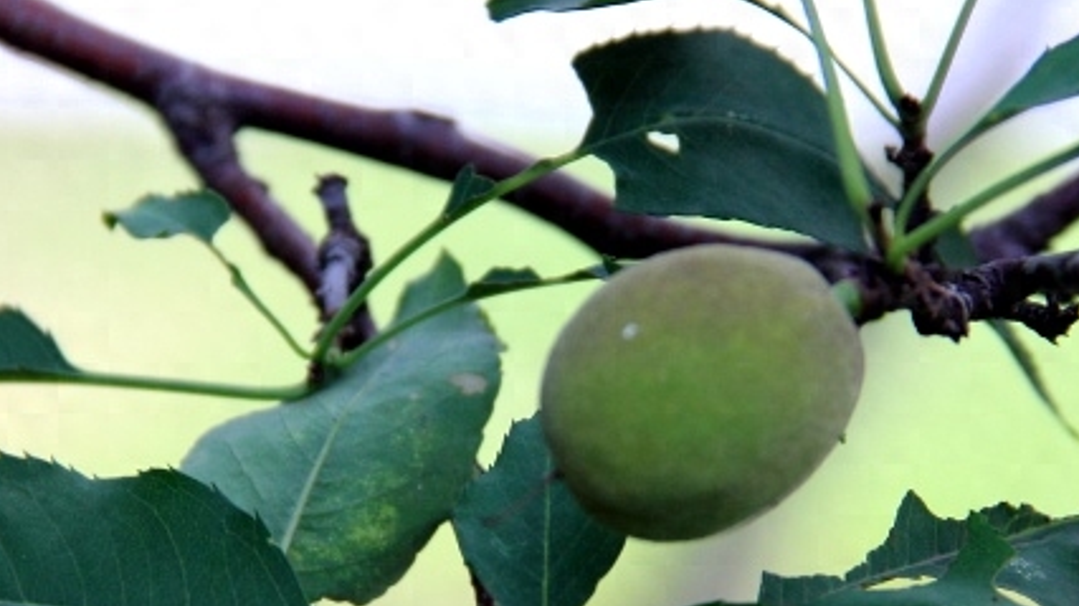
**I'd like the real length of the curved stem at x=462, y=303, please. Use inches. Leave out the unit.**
1.3

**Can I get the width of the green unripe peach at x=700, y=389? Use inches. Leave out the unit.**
1.2

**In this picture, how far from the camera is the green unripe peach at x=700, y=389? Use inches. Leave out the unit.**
9.8

